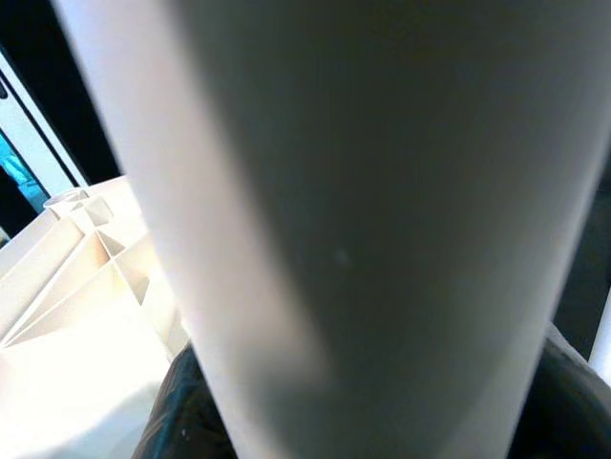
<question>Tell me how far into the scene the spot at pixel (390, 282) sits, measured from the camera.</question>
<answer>5.2 centimetres</answer>
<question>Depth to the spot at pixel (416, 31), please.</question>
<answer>4.1 centimetres</answer>
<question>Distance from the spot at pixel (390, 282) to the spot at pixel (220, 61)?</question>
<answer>3.5 centimetres</answer>
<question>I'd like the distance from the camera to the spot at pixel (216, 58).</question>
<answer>4.4 centimetres</answer>
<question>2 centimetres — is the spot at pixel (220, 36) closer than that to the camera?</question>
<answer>no</answer>
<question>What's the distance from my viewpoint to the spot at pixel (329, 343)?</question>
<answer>5.5 centimetres</answer>
